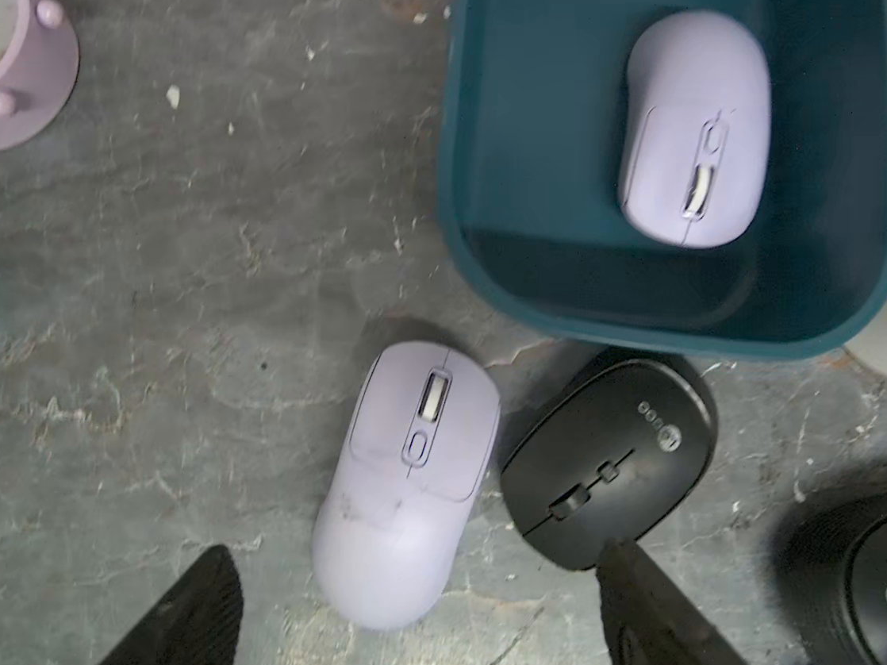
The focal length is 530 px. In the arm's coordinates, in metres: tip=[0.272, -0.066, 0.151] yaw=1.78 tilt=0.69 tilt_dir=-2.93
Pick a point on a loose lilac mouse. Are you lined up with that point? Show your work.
Loose lilac mouse: at (406, 484)
Spot straight below the gripper: (420, 491)
Gap right in the picture ≈ -0.006 m
Gap up in the picture ≈ 0.002 m
Picture right, in the arm's axes = (cos(yaw), sin(yaw)) = (cos(1.78), sin(1.78)) = (-0.208, 0.978)
Picture up, in the arm's axes = (-sin(yaw), cos(yaw)) = (-0.978, -0.208)
Move = gap right × picture right + gap up × picture up = -0.006 × (-0.208, 0.978) + 0.002 × (-0.978, -0.208) = (-0.001, -0.006) m
New position = tip + move = (0.272, -0.066) + (-0.001, -0.006) = (0.271, -0.072) m
Distance to move = √((-0.001)² + (-0.006)²) = 0.006 m
Lined up (within 0.02 m)? 0.006 < 0.02, so yes
